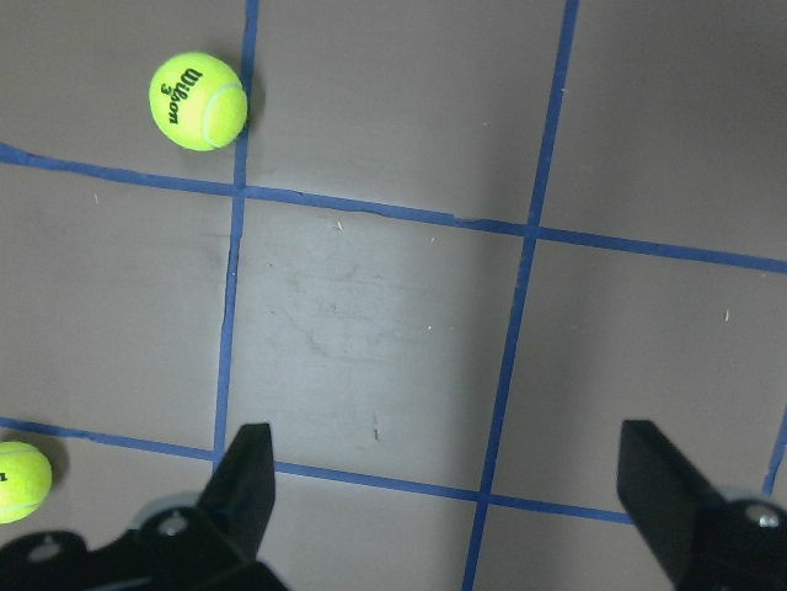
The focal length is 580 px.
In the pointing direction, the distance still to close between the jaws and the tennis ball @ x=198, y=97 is 0.26m.
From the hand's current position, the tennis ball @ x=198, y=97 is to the left.
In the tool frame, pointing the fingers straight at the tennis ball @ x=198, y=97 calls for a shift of 0.16m left and 0.12m up.
